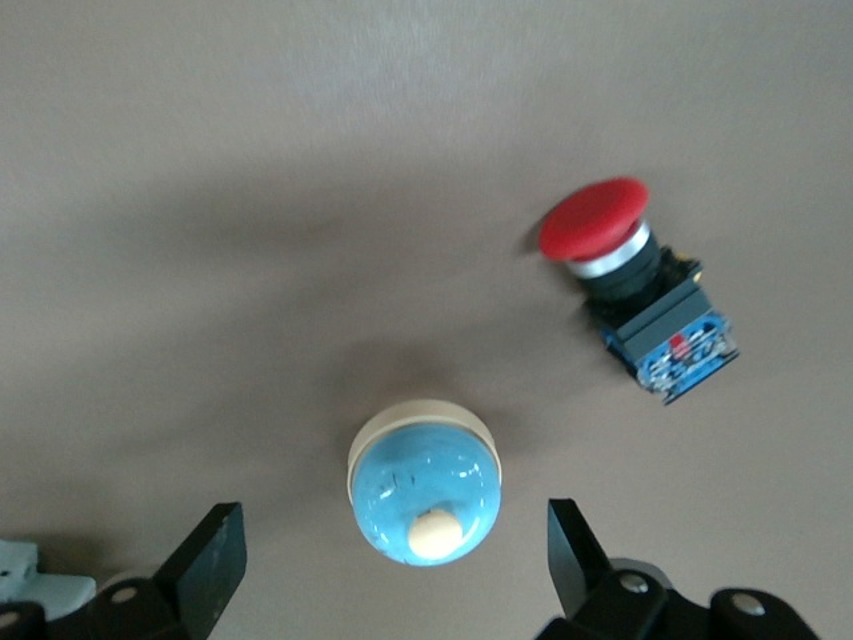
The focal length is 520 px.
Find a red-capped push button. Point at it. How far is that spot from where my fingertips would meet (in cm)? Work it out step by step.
Where the fingertips would meet: at (395, 510), depth ≈ 16.4 cm
Red-capped push button: at (588, 227), depth ≈ 16.2 cm
Ahead = object depth − fingertip depth = 16.2 − 16.4 = -0.2 cm
Right of the fingertips ≈ 6.1 cm
Down from the fingertips ≈ -9.0 cm
Distance = √(ahead² + right² + down²) = √((-0.2)² + 6.1² + (-9.0)²) = 10.9 cm
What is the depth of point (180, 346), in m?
0.192
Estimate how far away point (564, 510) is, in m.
0.139
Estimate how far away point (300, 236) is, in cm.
18.2
